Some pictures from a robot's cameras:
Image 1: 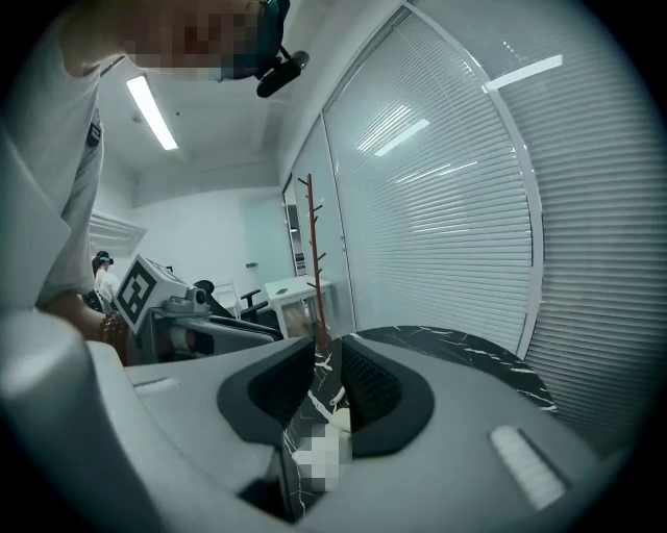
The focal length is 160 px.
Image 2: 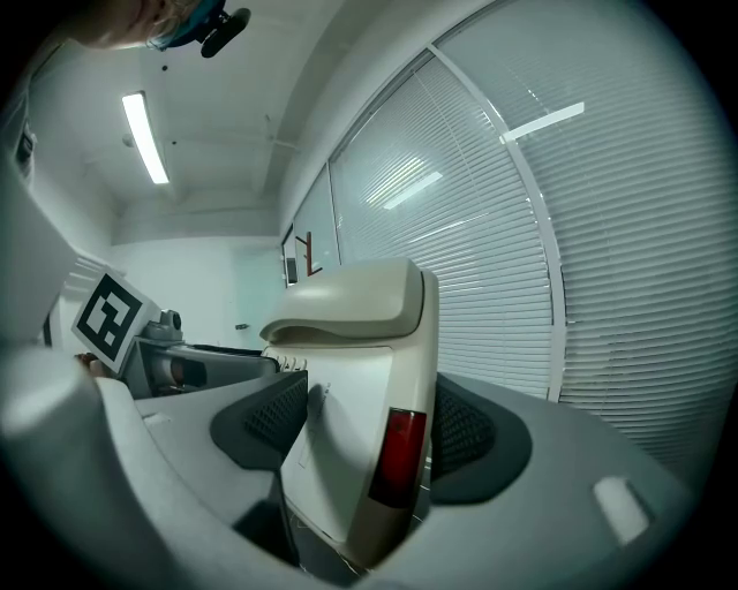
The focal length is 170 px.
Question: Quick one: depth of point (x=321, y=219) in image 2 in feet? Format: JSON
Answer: {"value_ft": 5.0}

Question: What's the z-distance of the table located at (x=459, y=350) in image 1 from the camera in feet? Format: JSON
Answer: {"value_ft": 1.5}

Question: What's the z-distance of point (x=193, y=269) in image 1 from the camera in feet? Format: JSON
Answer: {"value_ft": 8.2}

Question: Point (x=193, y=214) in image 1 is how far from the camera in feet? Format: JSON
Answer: {"value_ft": 8.1}

